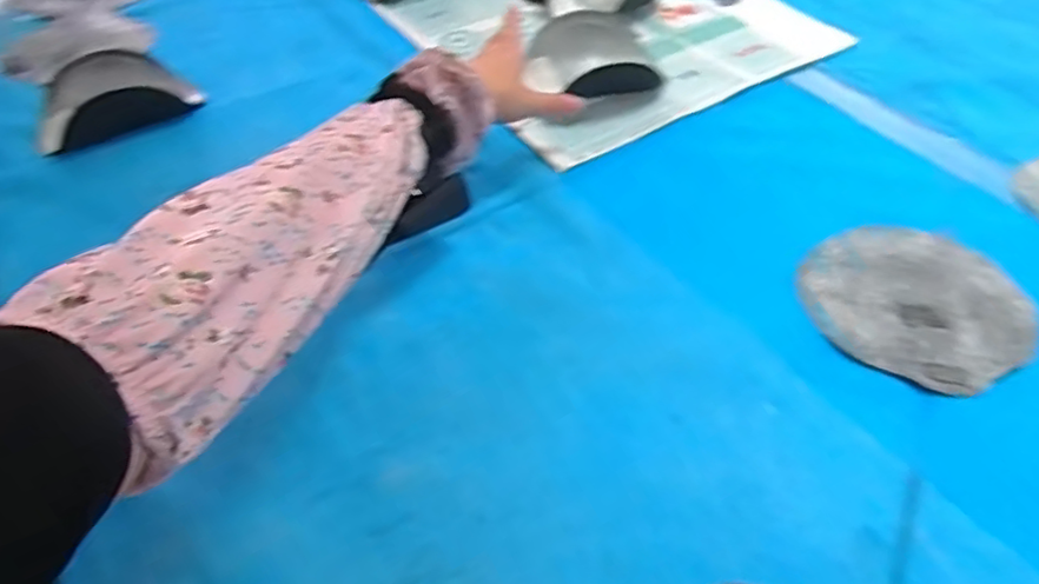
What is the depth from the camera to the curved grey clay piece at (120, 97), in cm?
68.3
